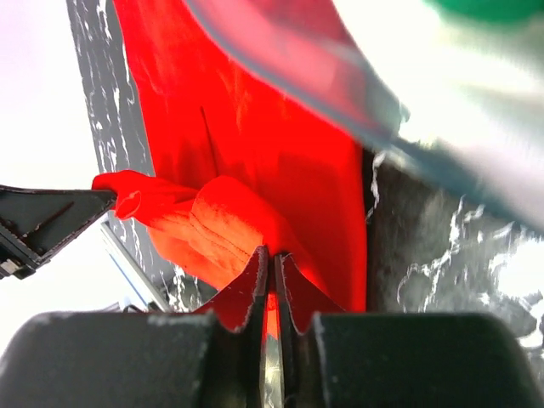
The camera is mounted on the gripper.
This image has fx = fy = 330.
How far is the spot at pixel (496, 246) away from the spot at pixel (193, 100)? In cm, please.
21.8 cm

How much distance separates the camera from the spot at pixel (218, 314)? In cm, please.
7.4 cm

Is it the spot at pixel (496, 246) or the spot at pixel (246, 349) that's farther from the camera?
The spot at pixel (496, 246)

